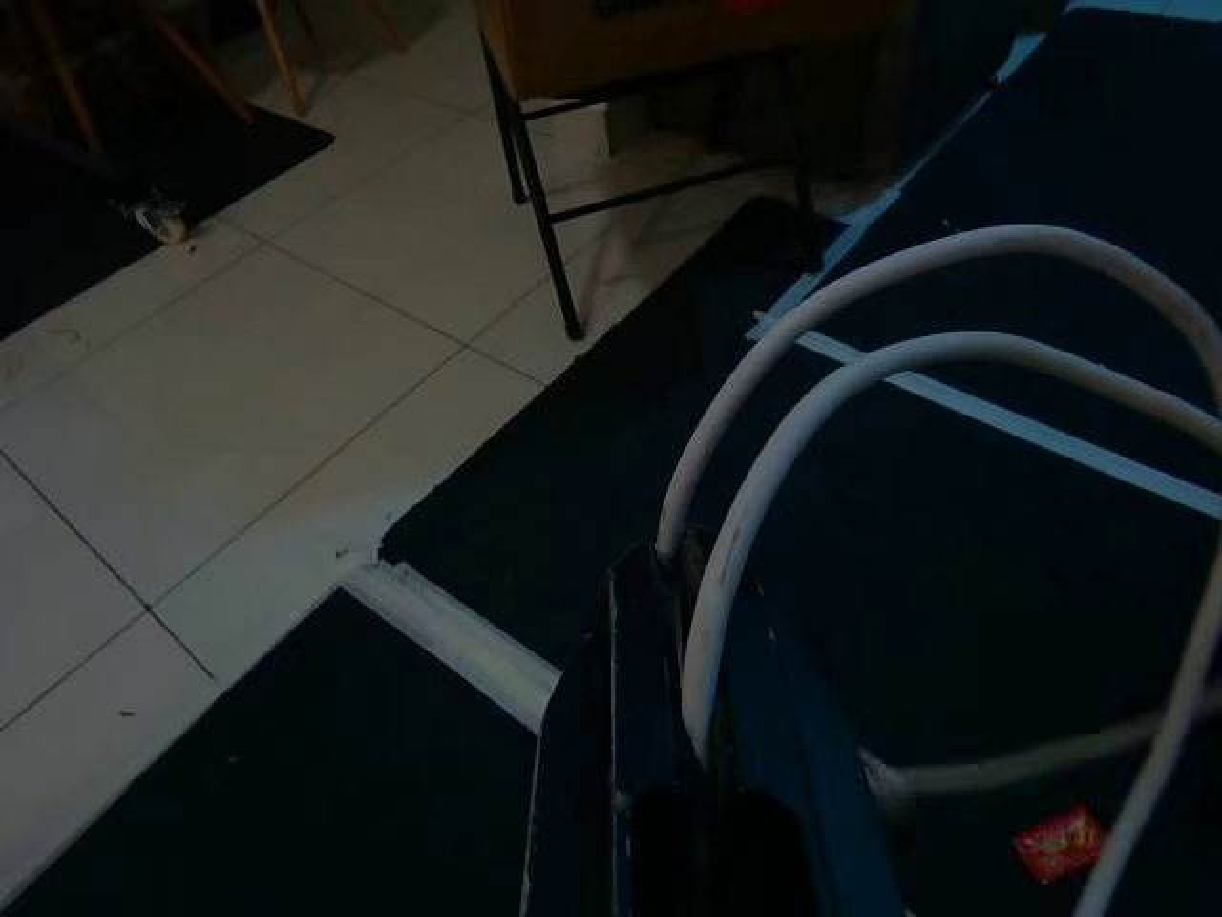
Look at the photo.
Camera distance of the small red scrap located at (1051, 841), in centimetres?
63.5 cm.
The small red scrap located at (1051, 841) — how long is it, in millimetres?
68 mm.
